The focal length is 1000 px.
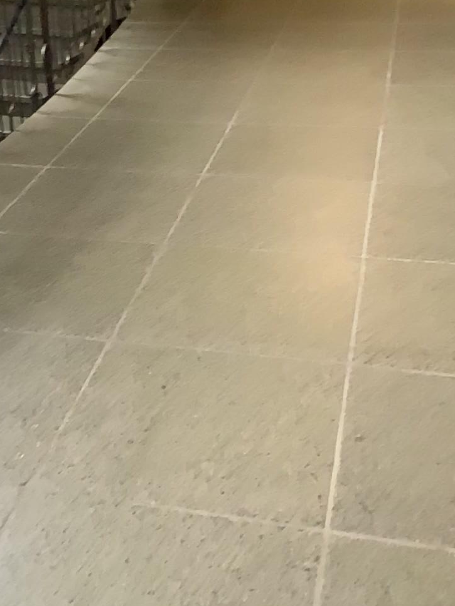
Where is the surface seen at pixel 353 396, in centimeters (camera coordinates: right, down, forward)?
(33, 24, 268)

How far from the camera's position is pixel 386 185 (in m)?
3.96

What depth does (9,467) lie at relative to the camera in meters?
2.43

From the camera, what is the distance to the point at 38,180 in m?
4.05

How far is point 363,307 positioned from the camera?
3.09 meters

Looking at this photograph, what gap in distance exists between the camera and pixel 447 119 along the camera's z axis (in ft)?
15.3

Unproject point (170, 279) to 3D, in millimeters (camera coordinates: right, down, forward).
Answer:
(-188, -78, 3267)

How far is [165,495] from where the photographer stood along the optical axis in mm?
2332

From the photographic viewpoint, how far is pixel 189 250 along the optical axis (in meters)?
3.45

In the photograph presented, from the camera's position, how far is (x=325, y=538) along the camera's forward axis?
220 cm

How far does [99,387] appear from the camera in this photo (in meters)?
2.73

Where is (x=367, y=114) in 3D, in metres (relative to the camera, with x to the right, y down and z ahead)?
(0.67, -0.90, 4.74)
